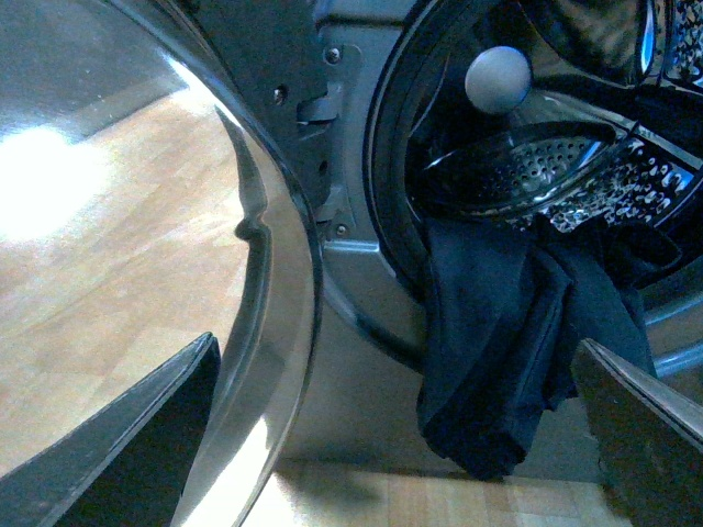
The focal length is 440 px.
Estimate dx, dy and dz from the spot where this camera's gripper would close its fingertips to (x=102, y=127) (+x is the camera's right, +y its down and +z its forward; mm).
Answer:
(-107, -74, 68)

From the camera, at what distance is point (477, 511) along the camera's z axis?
23.63 inches

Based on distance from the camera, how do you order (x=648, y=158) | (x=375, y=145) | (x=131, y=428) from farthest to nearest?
(x=648, y=158) → (x=375, y=145) → (x=131, y=428)

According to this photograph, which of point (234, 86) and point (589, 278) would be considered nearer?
point (234, 86)

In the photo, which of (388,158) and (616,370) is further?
(388,158)

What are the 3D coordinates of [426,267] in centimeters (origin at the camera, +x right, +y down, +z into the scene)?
(7.7, -0.3, 44.5)

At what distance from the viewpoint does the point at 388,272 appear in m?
0.438

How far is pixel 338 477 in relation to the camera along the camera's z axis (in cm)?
64.1

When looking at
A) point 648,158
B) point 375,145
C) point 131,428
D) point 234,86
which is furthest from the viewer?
point 648,158

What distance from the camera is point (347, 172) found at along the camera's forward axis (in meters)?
0.378

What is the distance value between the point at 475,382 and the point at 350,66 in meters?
0.300

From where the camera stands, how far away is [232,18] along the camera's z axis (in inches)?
8.23

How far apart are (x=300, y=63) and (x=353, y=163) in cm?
11.2

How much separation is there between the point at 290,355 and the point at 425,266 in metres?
0.233

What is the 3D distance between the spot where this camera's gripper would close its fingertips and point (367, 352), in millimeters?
400

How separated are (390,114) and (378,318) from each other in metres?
0.215

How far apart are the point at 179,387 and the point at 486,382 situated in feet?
1.284

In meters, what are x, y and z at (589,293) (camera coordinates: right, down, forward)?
(0.232, 0.023, 0.425)

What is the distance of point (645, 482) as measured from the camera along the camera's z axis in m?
0.077

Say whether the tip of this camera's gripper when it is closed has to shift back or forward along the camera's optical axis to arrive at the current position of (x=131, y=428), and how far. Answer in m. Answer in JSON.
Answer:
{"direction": "back", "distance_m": 0.034}

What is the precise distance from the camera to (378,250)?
0.425 meters

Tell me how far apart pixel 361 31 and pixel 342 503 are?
22.86 inches

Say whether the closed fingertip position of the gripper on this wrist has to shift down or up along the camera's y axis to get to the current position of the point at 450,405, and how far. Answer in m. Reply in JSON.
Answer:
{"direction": "down", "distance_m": 0.108}

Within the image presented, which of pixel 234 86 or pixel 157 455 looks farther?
pixel 234 86

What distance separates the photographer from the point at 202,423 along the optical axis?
92mm

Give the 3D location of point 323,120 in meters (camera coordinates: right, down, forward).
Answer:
(-0.020, -0.110, 0.323)

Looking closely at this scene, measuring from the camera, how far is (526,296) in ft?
1.432
